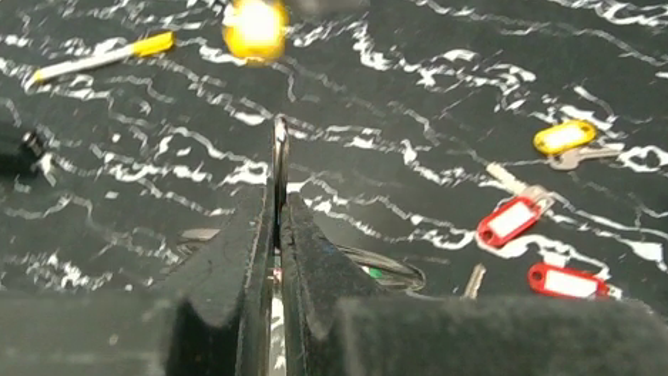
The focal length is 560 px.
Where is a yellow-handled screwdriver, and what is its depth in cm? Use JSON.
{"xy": [106, 57], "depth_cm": 55.4}
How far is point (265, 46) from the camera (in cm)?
21.9
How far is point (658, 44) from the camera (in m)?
0.47
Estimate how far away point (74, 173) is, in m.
0.48
